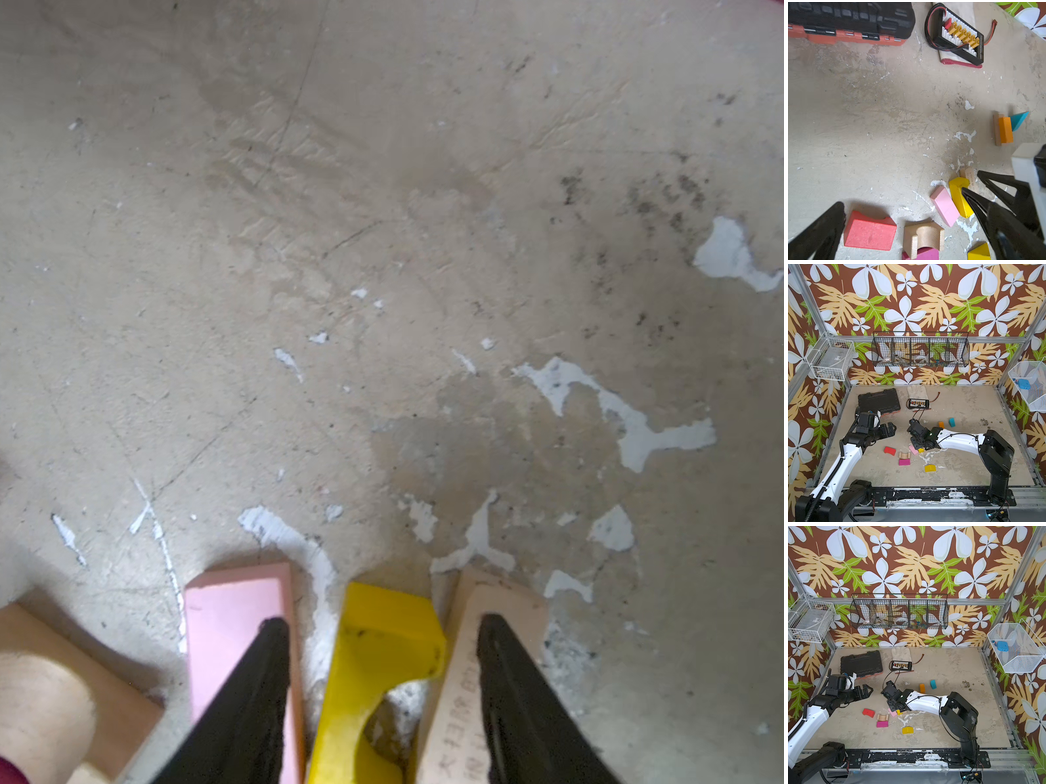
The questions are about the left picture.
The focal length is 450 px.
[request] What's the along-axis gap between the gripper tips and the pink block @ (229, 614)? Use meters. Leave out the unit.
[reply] 0.027
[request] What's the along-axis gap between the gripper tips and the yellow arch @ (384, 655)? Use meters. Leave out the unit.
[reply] 0.014
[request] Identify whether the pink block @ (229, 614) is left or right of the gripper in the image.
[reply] left
